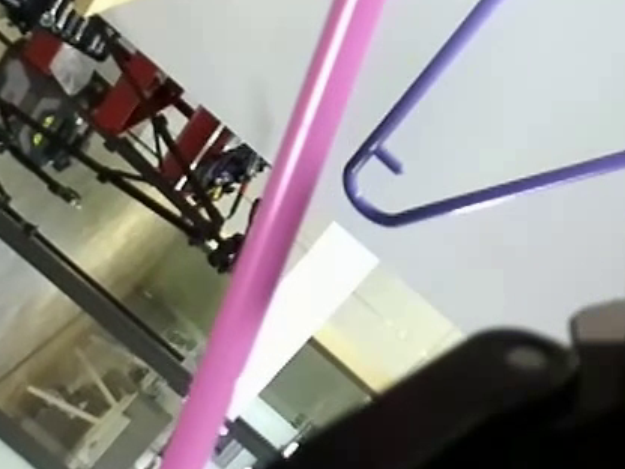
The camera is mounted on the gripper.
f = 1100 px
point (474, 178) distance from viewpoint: 2.39 metres
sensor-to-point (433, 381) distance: 0.12 metres
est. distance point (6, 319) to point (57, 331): 0.22 metres
